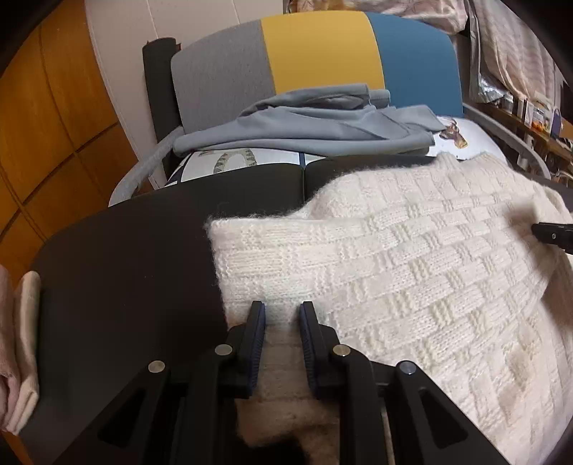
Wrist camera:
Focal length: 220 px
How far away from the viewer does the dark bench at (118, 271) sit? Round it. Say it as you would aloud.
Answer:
Twenty-one centimetres.
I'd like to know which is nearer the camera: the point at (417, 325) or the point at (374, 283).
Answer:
The point at (417, 325).
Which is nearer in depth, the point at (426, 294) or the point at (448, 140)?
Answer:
The point at (426, 294).
